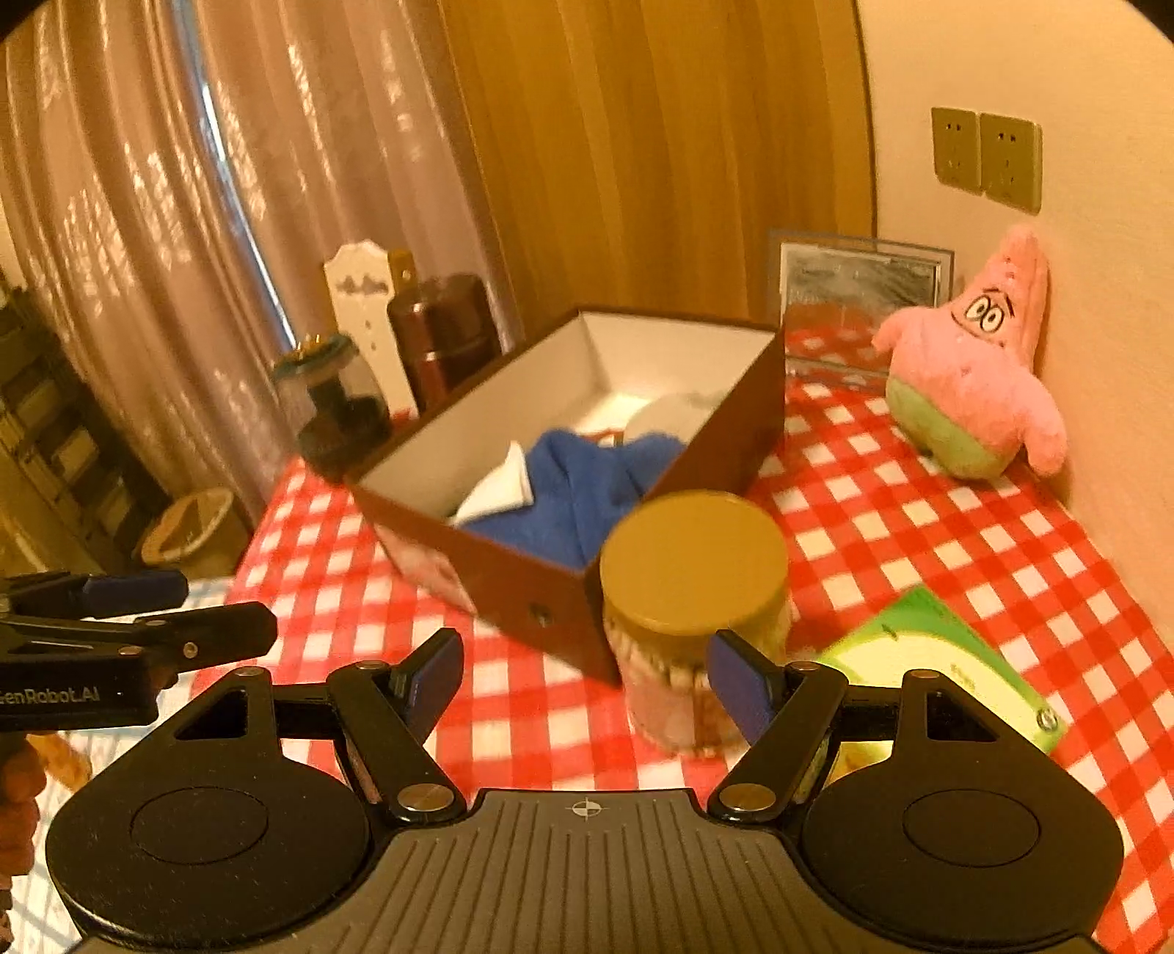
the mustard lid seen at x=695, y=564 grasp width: 87 mm.
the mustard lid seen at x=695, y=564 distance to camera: 254 mm.
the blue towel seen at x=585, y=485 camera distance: 412 mm.
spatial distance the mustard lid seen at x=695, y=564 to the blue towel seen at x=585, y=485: 173 mm.
